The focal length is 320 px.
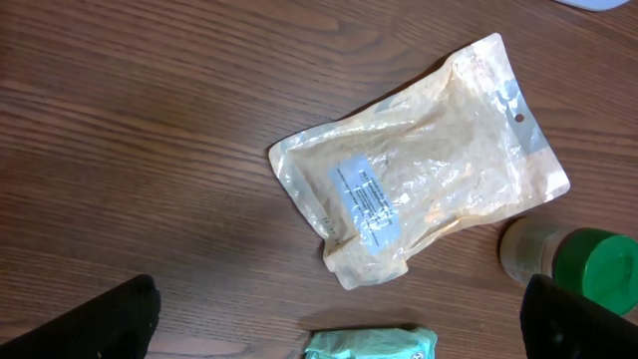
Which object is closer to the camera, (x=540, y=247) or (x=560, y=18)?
(x=540, y=247)

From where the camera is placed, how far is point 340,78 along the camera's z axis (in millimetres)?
277

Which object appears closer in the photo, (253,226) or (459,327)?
(253,226)

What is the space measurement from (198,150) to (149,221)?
67 mm

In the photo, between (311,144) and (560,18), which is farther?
(560,18)

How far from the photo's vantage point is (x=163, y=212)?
252 millimetres

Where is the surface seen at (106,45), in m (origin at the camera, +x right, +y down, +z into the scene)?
(-0.158, -0.100, 0.236)

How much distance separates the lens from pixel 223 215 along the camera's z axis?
26.2 centimetres

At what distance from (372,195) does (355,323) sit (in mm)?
123

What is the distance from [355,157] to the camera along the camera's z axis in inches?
10.39

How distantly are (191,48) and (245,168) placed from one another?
0.101m

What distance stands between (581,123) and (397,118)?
219 mm

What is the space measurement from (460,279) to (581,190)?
169 mm

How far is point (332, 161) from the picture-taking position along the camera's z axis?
0.263 metres

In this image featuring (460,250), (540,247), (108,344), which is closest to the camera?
(108,344)

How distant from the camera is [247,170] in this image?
0.264 meters

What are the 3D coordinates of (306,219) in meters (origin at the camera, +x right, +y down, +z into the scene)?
(-0.011, 0.033, 0.272)

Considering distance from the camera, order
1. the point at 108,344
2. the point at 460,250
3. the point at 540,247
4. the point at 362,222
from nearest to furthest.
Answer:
the point at 108,344
the point at 362,222
the point at 540,247
the point at 460,250

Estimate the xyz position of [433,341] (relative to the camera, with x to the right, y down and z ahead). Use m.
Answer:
(0.102, 0.145, 0.290)

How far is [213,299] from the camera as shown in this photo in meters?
0.264

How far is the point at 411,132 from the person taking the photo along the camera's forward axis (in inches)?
10.76

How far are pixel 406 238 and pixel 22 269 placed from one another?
0.951 feet

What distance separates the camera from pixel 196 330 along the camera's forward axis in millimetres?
262
